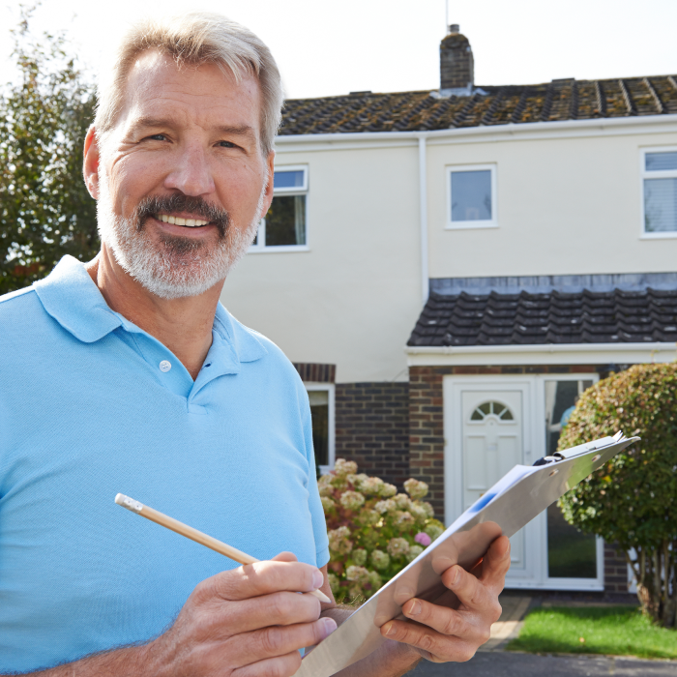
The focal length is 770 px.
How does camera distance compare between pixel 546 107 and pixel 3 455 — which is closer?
pixel 3 455

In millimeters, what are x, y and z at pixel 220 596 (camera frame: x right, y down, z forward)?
(-182, 399, 1189)

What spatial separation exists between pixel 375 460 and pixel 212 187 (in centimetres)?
929

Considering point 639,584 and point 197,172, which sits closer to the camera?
point 197,172

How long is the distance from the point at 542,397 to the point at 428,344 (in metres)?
1.57

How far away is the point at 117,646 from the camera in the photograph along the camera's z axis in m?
1.38

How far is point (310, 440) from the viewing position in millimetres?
2076

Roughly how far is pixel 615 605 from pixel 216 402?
863cm

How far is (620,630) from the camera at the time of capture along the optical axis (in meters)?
7.71

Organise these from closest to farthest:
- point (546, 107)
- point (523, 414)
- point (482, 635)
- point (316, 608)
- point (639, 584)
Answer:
point (316, 608), point (482, 635), point (639, 584), point (523, 414), point (546, 107)

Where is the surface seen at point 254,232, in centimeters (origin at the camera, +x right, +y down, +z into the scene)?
(-21, -27, 196)

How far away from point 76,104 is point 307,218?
356 cm

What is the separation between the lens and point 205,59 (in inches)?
65.6

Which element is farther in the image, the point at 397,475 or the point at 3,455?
the point at 397,475

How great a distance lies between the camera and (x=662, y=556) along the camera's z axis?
7.88 m

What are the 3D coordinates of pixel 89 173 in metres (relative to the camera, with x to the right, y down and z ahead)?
(-0.59, -0.39, 1.82)

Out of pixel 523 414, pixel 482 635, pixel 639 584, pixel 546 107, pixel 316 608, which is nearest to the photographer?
pixel 316 608

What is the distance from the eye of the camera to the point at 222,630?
1.18 metres

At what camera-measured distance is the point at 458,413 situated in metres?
9.91

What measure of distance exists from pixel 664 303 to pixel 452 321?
9.16 feet

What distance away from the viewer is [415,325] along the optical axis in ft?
35.1

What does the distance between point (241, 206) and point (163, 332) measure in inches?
13.2

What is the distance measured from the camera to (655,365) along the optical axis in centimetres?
780
